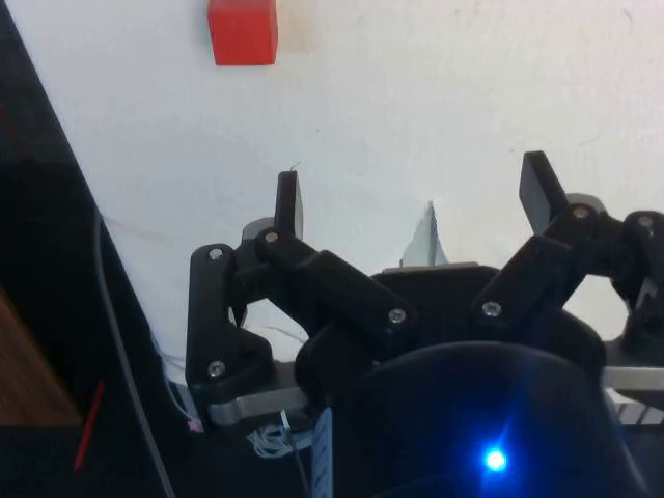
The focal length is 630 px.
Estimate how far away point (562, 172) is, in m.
0.665
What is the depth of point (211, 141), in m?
0.647
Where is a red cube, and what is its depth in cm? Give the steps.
Position in the image: (243, 25)
Edge pixels: (211, 32), (277, 32)
Span in pixels = 277 - 211 = 66 px
Actual span ≈ 5.3 cm
Distance = focal length × actual span / span in pixels = 630 × 5.3 / 66 = 50.6 cm
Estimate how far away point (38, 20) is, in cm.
55.8
